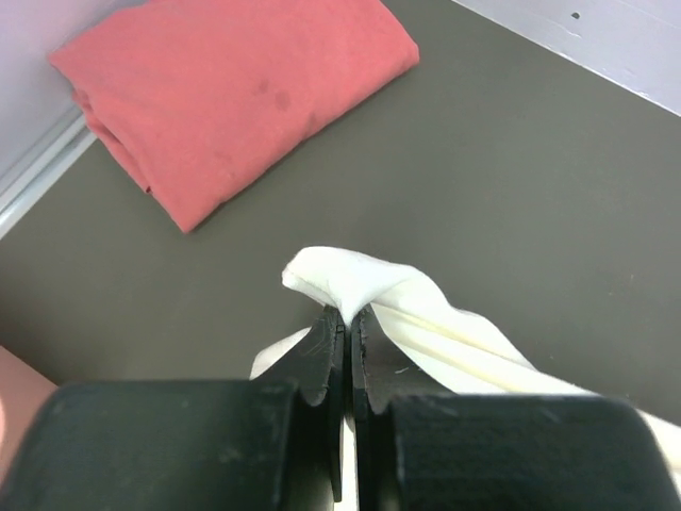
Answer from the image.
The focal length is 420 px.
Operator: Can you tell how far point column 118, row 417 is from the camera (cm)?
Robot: 3.3 cm
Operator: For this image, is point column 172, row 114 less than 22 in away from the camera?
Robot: yes
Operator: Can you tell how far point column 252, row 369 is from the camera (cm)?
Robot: 26.9 cm
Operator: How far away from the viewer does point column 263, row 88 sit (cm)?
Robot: 31.4 cm
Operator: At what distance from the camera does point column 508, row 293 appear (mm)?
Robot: 309 mm
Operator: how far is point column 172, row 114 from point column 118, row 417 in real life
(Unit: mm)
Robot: 324 mm
